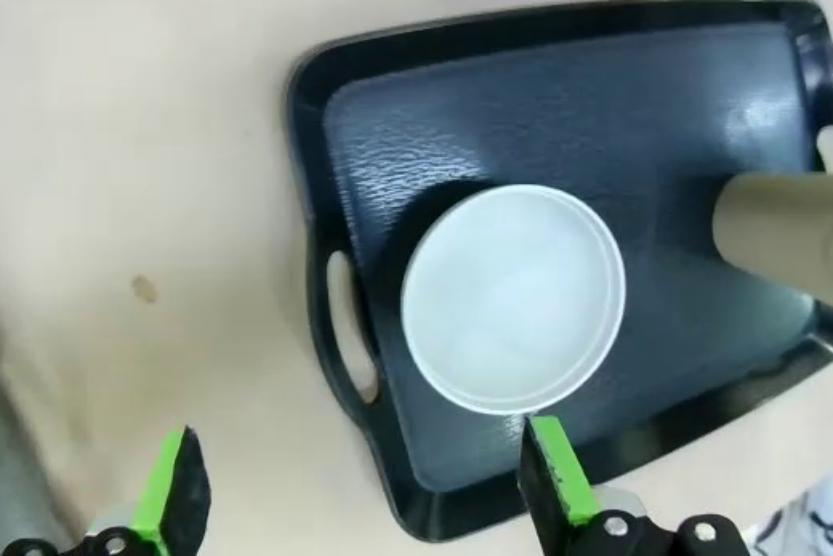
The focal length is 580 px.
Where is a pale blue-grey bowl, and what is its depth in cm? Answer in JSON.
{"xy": [513, 297], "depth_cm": 30.6}
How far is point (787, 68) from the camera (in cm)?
34.5
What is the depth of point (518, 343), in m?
0.300
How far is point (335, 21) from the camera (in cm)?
28.4
